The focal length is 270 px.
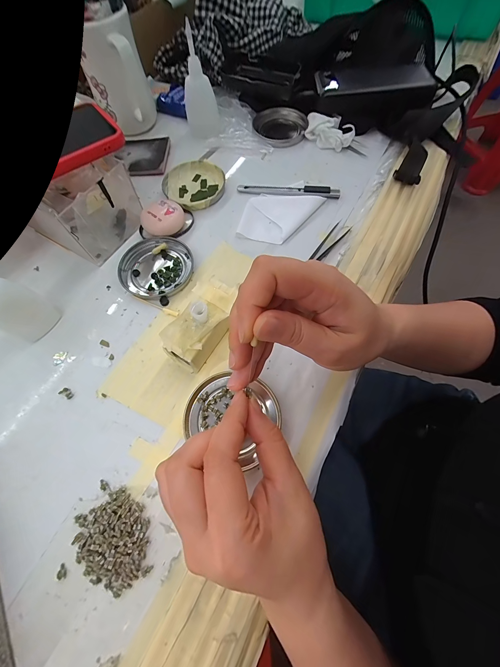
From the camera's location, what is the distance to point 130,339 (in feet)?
0.870

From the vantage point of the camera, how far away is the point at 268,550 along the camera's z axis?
129mm

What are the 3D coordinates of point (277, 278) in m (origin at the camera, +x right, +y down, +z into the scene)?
(0.014, -0.029, 0.138)

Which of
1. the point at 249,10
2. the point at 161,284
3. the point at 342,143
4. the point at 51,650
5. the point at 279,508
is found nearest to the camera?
the point at 279,508

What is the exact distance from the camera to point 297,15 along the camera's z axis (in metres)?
0.458

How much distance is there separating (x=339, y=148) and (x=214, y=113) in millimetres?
181

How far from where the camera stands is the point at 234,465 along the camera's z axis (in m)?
0.136

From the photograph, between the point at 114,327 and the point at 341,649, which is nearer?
the point at 341,649

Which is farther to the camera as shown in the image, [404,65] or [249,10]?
[249,10]

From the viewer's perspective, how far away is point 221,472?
13.4 cm

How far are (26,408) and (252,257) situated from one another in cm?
26.1

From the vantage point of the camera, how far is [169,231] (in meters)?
0.306

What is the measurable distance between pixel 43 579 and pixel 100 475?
0.231 feet

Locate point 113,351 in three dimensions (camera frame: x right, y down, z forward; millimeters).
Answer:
(-133, 18, 261)

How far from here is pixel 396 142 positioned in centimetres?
37.0

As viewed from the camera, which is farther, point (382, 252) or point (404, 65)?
point (404, 65)

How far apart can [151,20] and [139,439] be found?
23.94 inches

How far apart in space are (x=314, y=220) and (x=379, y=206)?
0.254ft

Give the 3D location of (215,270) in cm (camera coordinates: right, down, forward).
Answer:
(-3.8, -6.8, 29.2)

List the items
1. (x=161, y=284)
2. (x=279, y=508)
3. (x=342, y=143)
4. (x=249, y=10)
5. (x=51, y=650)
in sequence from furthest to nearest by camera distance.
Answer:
(x=249, y=10) → (x=342, y=143) → (x=161, y=284) → (x=51, y=650) → (x=279, y=508)

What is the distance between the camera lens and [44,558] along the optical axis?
196 millimetres

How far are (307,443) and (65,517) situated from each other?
0.197 m

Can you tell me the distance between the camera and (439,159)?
1.187 ft
